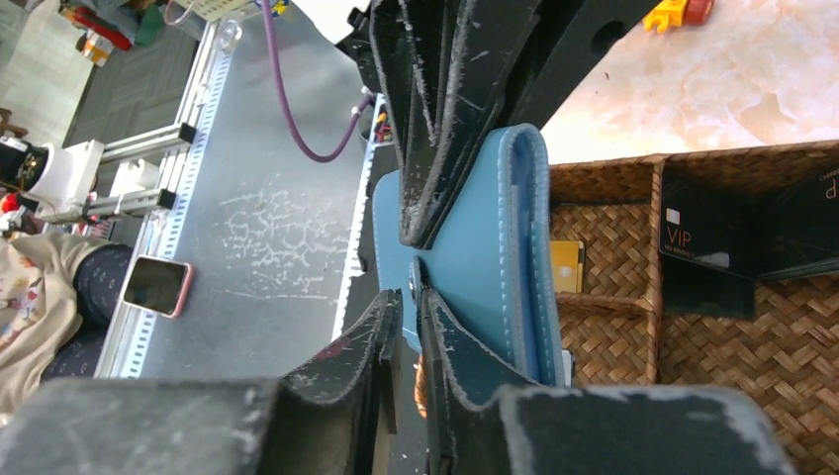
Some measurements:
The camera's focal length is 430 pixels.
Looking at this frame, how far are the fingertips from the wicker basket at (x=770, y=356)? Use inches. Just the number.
10.6

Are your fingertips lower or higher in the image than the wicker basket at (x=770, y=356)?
higher

